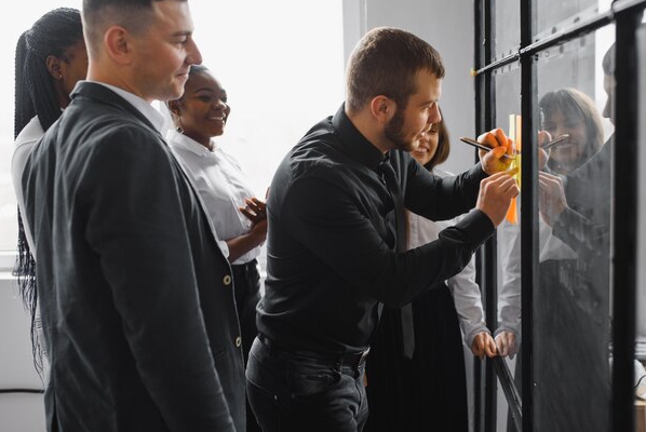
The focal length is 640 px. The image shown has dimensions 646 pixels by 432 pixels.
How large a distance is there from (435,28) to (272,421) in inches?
55.2

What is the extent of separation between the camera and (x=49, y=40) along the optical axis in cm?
132

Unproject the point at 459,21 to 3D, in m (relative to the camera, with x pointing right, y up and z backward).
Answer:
(0.45, 0.64, -2.11)

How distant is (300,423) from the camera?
1236mm

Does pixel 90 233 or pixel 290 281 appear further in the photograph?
pixel 290 281

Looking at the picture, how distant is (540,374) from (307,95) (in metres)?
1.57

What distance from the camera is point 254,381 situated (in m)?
1.32

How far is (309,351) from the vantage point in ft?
4.06

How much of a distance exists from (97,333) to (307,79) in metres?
1.75

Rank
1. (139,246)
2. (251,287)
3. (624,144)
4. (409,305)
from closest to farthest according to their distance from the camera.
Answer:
(624,144) < (139,246) < (409,305) < (251,287)

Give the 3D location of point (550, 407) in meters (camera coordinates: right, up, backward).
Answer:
(0.37, -0.31, -1.04)

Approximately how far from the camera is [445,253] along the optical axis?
111 cm

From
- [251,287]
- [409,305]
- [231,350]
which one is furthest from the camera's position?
[251,287]

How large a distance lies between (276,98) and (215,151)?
22.6 inches

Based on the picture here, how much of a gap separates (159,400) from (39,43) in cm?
87

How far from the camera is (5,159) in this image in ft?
8.18

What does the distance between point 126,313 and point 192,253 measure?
0.13 meters

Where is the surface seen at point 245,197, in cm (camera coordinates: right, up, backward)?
(-23, 6, -187)

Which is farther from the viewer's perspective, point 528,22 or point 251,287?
point 251,287

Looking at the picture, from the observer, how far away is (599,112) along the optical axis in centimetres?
75

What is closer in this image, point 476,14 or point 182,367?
point 182,367

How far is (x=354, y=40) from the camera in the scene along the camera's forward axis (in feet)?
7.39

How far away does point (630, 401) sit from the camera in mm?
685
